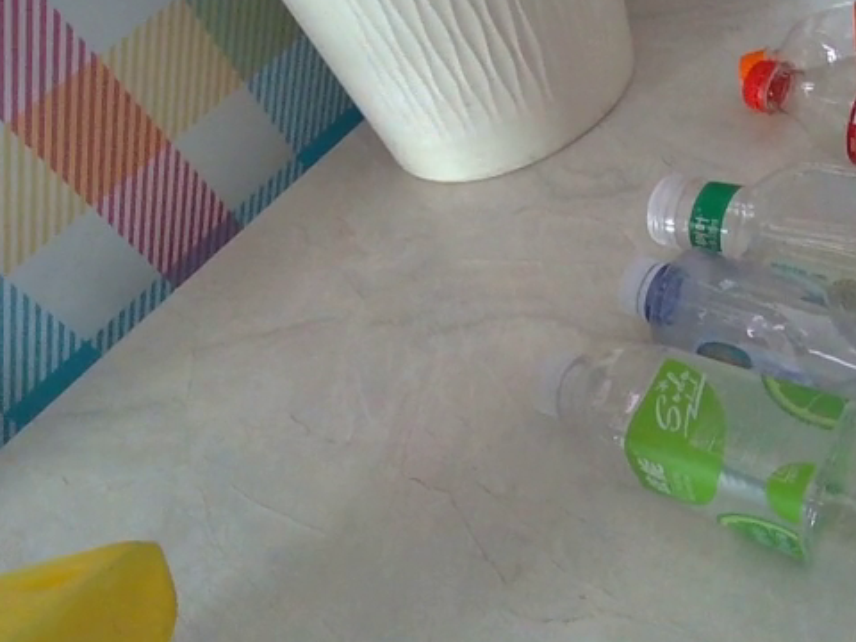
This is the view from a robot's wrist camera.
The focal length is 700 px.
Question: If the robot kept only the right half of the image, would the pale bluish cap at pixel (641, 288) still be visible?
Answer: yes

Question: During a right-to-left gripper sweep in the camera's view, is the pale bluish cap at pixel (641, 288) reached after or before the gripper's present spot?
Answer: before

